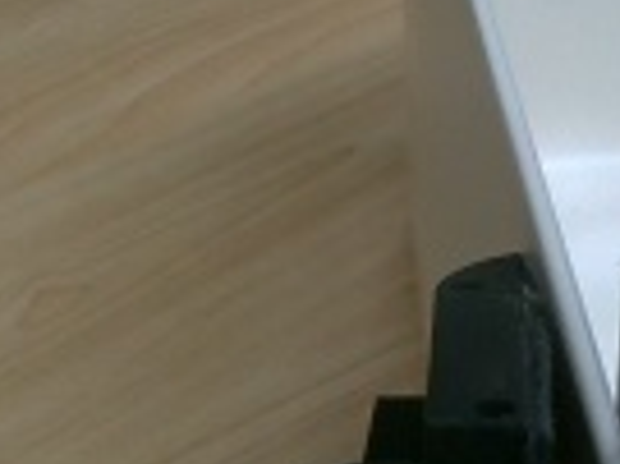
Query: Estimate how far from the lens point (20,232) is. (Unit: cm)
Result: 30.6cm
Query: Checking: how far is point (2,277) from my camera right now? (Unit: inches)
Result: 11.6in
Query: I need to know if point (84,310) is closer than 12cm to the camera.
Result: no
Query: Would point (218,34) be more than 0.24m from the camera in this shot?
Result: yes
